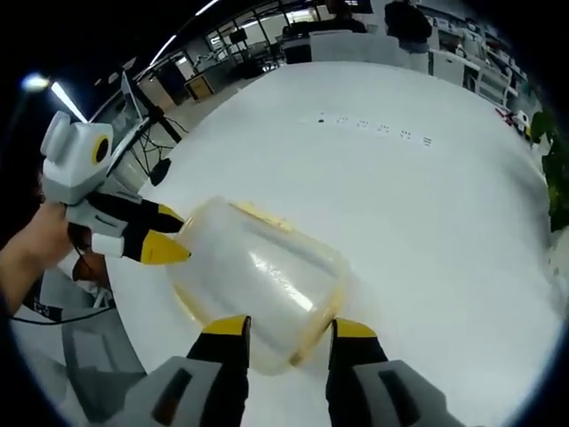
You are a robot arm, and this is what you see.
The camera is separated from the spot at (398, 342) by 0.137m.
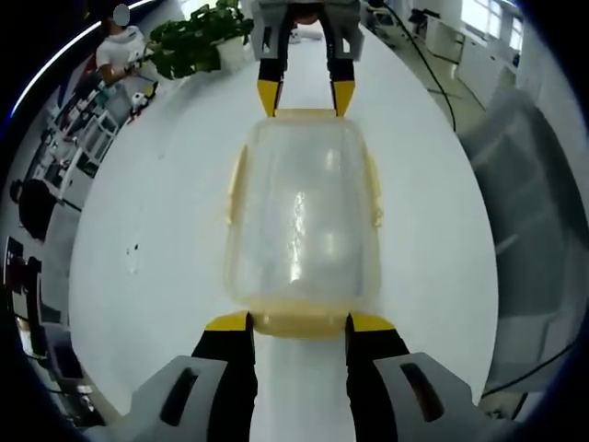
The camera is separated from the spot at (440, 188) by 0.218m.
